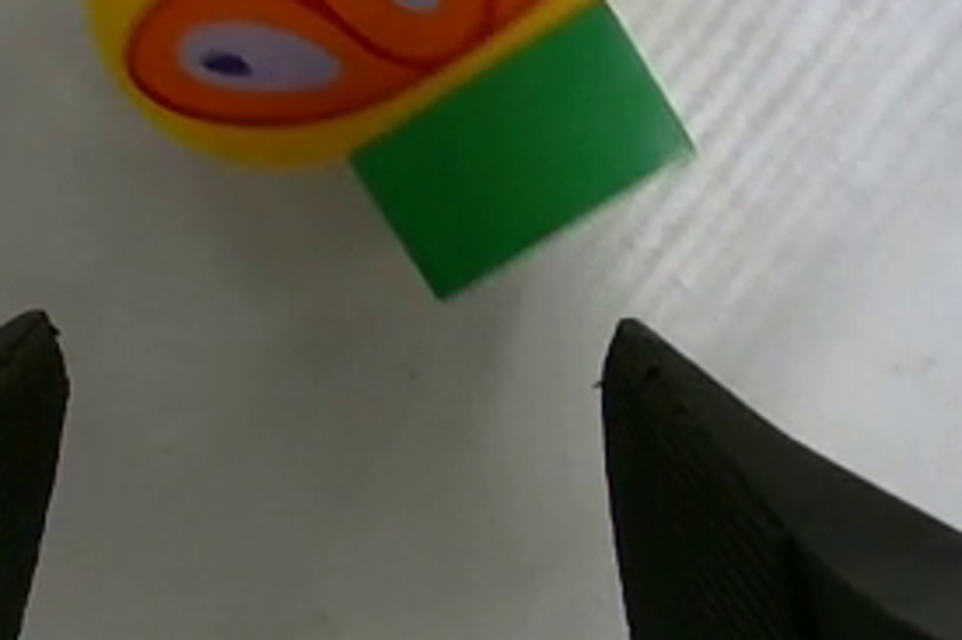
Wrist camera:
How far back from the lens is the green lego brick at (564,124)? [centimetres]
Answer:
14.3 centimetres
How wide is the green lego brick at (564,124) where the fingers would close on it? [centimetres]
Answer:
1.8 centimetres
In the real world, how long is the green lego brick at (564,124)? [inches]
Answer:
1.2 inches
